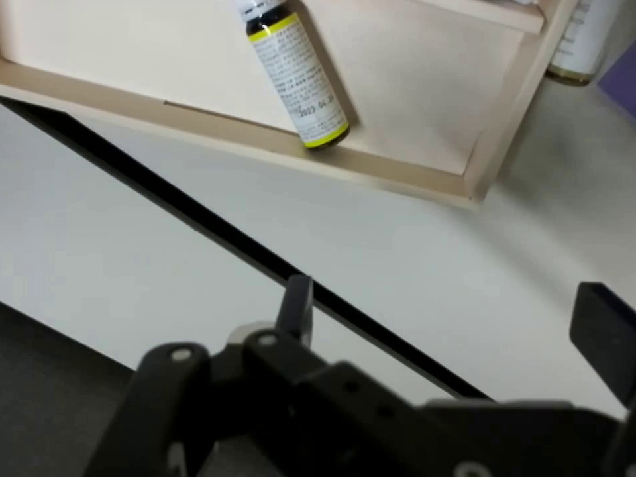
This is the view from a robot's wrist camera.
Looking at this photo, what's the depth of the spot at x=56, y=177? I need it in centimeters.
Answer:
29.9
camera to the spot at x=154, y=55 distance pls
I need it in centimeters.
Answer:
24.3
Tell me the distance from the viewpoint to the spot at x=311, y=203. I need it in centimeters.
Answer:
28.4
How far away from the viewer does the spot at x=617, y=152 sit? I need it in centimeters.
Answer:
24.0
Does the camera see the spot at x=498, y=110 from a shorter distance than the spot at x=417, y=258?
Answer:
Yes
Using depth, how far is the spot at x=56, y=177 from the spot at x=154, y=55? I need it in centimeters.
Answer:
10.7
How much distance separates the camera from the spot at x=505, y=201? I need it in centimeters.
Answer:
26.5
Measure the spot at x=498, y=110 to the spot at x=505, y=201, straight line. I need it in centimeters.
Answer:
5.9
